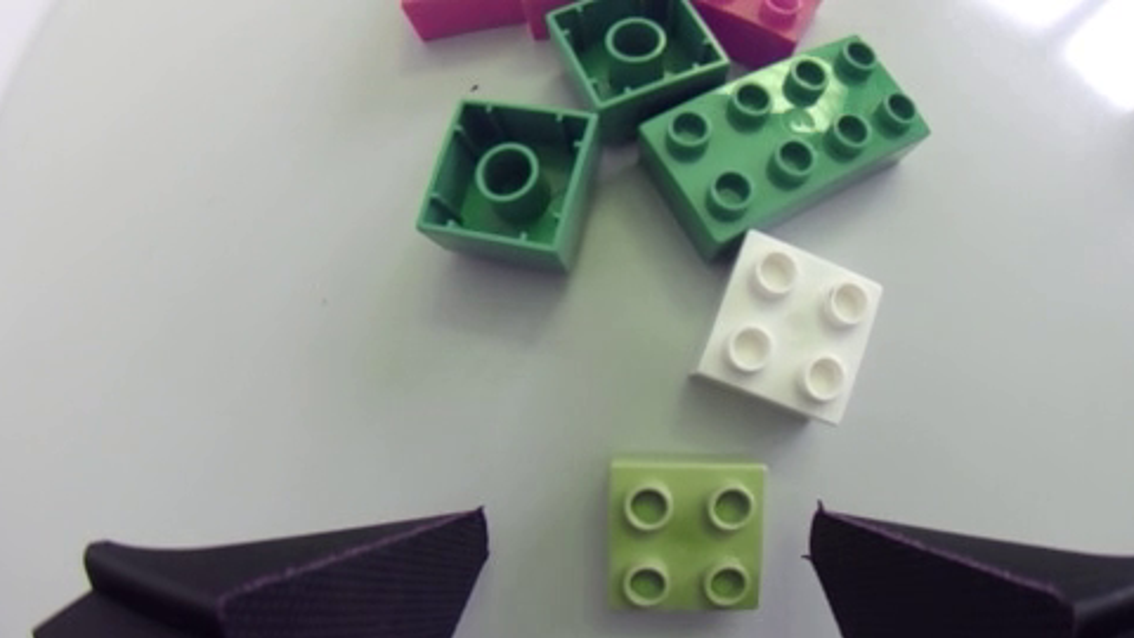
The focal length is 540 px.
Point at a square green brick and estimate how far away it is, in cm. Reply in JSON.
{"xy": [639, 48], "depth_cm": 10.8}
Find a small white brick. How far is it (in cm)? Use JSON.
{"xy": [787, 343], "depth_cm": 10.4}
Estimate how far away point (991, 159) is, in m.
0.123
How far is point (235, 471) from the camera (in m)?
0.122
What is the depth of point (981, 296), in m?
0.123
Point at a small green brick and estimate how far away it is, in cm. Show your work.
Pixel: (686, 504)
Edges: (607, 533), (761, 538)
Size in pixels = √((761 − 607)² + (538 − 533)²) = 154 px
Actual size ≈ 3.1 cm
Distance from the camera = focal length × actual size ÷ size in pixels = 540 × 3.1 ÷ 154 = 10.9 cm
